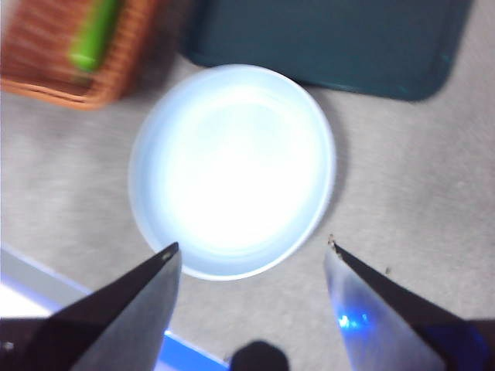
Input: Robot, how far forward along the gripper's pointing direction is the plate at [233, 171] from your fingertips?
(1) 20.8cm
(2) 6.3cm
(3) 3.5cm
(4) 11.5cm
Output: 1
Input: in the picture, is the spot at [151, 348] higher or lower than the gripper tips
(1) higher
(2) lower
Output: 2
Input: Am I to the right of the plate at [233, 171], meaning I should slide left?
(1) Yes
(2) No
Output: 1
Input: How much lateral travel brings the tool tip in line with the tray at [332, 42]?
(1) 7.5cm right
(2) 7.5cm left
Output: 1
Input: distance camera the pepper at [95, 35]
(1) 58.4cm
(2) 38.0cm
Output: 2
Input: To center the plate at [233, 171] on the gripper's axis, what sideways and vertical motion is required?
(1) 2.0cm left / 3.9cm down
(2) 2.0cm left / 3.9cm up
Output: 1
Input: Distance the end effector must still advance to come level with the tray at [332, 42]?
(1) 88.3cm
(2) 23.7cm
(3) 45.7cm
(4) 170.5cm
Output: 2
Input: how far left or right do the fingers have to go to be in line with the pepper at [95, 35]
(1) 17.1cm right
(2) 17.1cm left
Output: 2
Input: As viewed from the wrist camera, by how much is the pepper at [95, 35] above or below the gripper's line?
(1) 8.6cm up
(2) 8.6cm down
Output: 1
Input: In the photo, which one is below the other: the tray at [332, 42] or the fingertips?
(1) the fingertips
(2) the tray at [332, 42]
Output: 1
